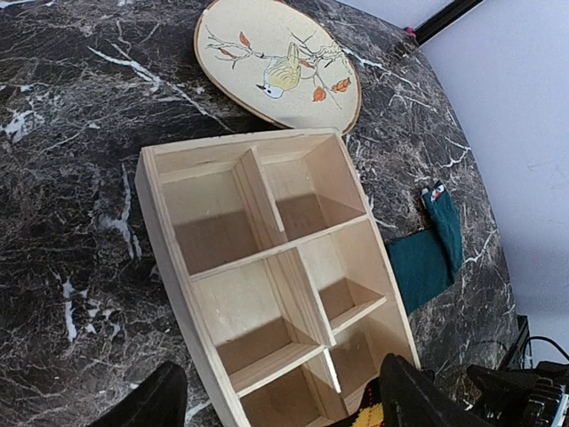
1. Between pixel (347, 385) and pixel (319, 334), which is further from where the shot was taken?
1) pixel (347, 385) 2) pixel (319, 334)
1) pixel (347, 385)
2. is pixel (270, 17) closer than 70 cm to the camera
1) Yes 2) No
1) Yes
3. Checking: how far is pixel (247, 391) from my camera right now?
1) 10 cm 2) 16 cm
2) 16 cm
